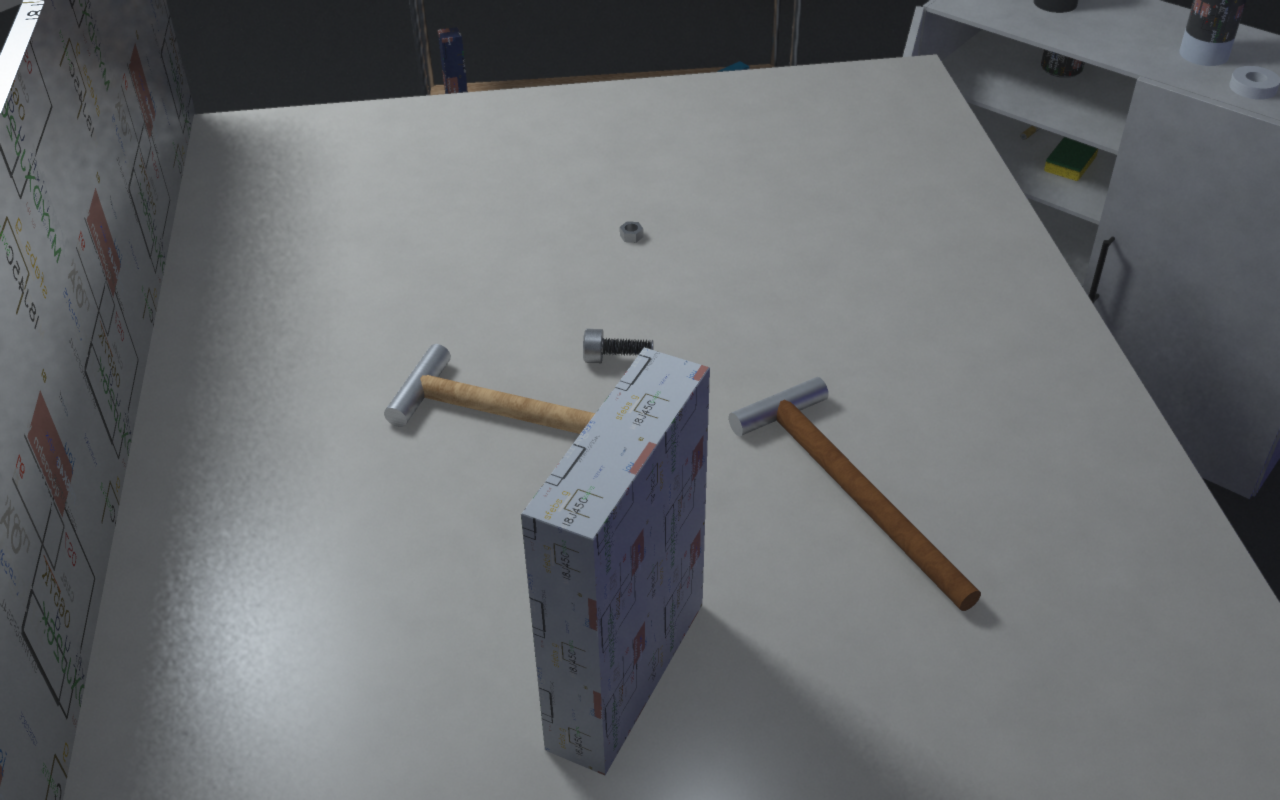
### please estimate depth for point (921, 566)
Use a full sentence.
The image puts point (921, 566) at a depth of 128 cm.

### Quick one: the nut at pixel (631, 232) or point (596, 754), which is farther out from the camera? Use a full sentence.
Seen from the camera, of point (596, 754) and the nut at pixel (631, 232) the further one is the nut at pixel (631, 232).

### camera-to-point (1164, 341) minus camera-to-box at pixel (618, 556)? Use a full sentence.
Taking the box at pixel (618, 556) as the reference, point (1164, 341) is farther away by 137 cm.

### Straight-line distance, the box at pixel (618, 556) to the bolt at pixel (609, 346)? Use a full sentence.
The bolt at pixel (609, 346) lies at a distance from the box at pixel (618, 556) of about 54 cm.

